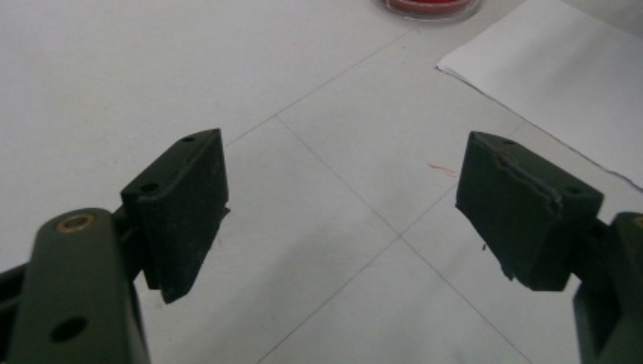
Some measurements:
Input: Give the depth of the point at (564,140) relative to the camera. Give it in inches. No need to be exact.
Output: The depth is 7in.
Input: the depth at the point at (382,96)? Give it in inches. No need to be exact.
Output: 7in from the camera.
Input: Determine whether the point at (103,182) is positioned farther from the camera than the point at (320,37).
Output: no
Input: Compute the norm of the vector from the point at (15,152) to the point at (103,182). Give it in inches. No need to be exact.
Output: Roughly 2in.
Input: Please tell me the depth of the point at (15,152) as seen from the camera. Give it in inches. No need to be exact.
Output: I'd say 7in.
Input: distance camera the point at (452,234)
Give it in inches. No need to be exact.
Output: Approximately 6in.
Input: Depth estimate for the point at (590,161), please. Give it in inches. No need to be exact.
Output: The camera is 6in from the point at (590,161).
